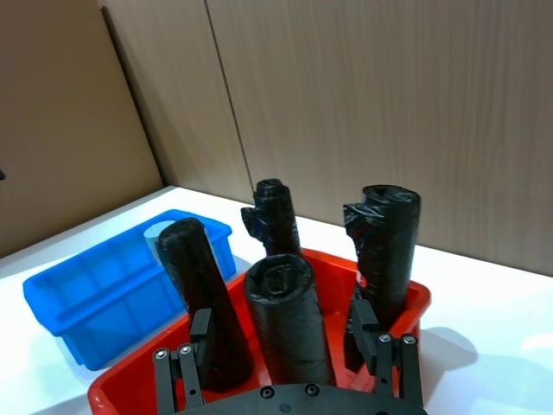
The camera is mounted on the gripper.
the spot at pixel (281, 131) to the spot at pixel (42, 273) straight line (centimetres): 41.3
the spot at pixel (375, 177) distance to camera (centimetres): 47.7
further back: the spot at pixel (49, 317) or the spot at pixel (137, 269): spot at pixel (137, 269)
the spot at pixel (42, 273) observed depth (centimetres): 46.8
